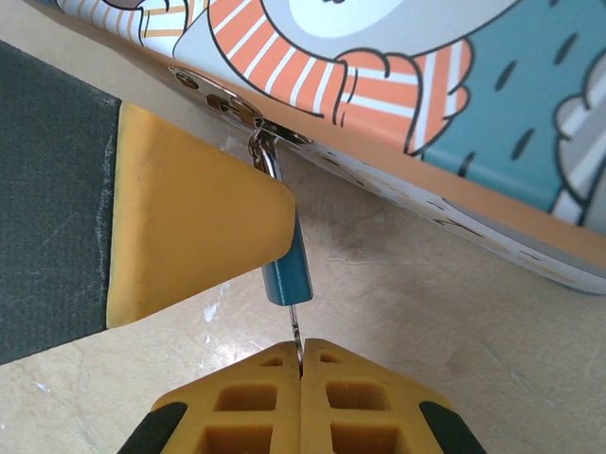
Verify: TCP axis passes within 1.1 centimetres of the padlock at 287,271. nope
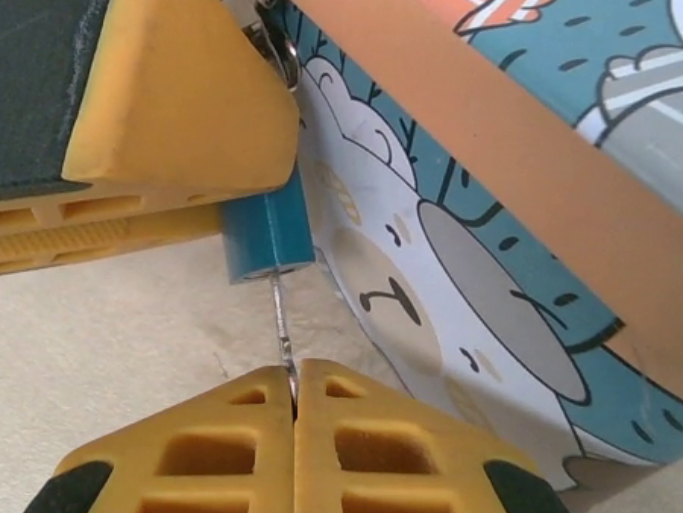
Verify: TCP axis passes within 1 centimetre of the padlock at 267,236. nope
